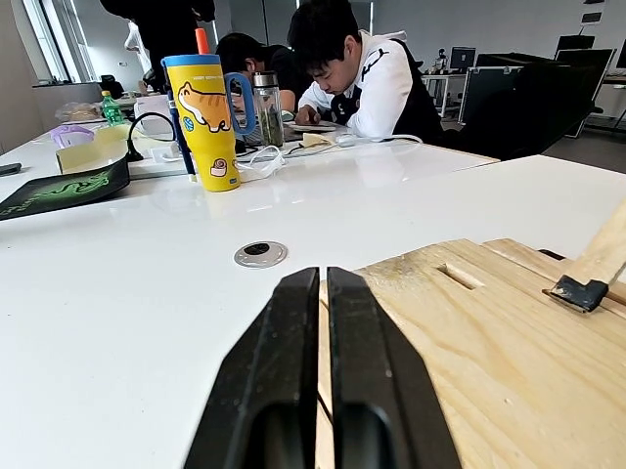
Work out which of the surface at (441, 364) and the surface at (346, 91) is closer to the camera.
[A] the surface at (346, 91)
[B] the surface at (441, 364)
B
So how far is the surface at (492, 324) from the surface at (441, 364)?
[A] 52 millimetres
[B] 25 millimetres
A
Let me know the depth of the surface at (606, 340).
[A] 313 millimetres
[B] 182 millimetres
B
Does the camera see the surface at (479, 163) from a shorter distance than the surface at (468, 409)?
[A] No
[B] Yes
A
